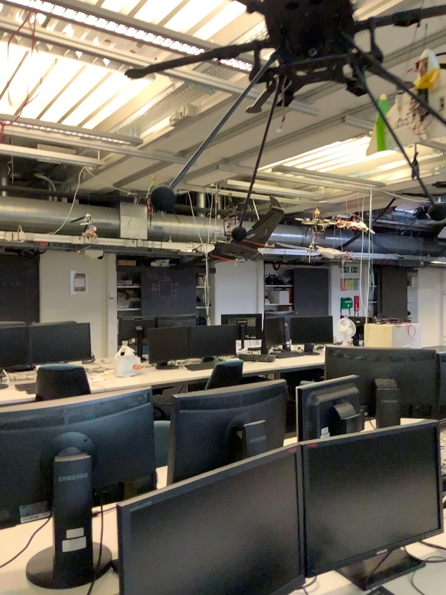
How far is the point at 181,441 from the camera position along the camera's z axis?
5.56 ft

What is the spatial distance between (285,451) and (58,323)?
3.83 meters

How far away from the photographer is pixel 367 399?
2.39m

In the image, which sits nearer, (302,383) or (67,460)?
(67,460)

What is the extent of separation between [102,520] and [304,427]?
0.84 m

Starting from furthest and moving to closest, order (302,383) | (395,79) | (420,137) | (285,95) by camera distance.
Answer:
1. (302,383)
2. (420,137)
3. (285,95)
4. (395,79)

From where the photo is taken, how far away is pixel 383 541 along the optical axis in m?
1.51

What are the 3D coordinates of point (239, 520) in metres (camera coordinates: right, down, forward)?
(0.04, 0.54, 1.20)

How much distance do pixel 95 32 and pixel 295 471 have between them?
2.24m

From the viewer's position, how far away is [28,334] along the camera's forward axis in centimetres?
443

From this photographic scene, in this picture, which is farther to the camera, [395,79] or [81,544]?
[81,544]

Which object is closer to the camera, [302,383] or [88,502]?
[88,502]

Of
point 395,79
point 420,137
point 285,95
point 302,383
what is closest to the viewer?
point 395,79

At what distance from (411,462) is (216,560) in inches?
29.8

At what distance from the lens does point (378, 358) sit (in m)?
2.51

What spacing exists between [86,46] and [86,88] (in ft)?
5.06

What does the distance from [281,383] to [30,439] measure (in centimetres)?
99

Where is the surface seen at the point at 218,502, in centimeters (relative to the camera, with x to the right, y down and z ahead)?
(-1, 48, 116)

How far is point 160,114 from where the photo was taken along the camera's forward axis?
13.7 feet

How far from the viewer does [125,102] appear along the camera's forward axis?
13.3ft

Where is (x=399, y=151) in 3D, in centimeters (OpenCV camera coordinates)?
(58, -48, 164)

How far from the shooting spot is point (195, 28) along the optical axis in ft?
9.47

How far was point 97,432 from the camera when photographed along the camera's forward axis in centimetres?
153
